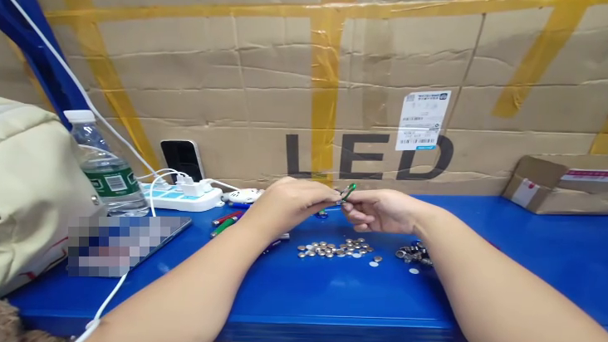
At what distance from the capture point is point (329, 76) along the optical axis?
494 millimetres

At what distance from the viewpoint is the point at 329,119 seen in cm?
52.7

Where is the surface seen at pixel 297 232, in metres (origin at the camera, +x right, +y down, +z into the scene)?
(-0.010, 0.127, 0.394)

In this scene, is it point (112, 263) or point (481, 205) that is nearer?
point (112, 263)

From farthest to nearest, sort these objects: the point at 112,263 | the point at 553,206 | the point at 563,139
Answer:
the point at 563,139, the point at 553,206, the point at 112,263

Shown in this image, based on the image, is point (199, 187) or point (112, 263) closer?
point (112, 263)

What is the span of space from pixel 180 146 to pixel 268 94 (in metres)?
0.261

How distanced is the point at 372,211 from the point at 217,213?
0.307 meters

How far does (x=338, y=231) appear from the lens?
39.4cm

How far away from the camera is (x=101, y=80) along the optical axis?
507mm

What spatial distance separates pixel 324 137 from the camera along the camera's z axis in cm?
54.3

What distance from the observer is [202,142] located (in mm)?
556

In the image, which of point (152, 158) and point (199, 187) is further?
point (152, 158)

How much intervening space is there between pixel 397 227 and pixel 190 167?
0.488m

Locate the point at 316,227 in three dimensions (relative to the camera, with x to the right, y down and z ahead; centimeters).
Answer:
(2.0, 12.2, 41.1)

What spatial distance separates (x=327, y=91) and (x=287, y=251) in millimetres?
365

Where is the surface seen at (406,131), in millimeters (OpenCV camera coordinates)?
(193, -93, 528)

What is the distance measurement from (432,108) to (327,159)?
0.218m

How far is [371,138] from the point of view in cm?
53.8

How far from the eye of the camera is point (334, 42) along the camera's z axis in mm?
476

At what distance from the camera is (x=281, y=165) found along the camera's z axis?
0.572m

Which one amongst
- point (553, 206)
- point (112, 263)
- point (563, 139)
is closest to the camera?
point (112, 263)

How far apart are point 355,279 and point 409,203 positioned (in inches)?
5.36
